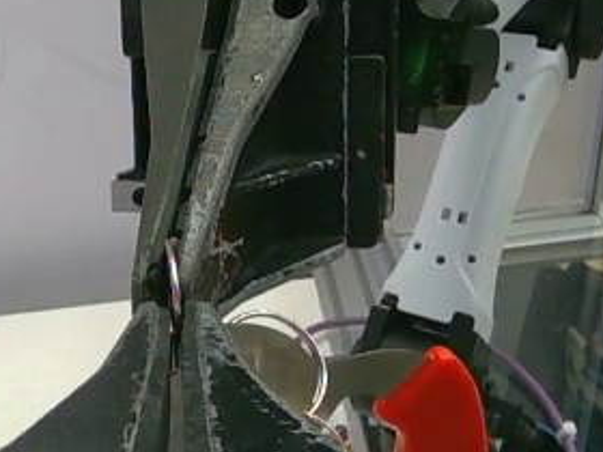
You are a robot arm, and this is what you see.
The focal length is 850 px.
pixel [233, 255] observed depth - 17.8 cm
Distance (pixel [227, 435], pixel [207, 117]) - 10.0 cm
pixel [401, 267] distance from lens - 54.0 cm
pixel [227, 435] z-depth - 8.8 cm
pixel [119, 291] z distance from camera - 84.5 cm
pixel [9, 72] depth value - 70.3 cm
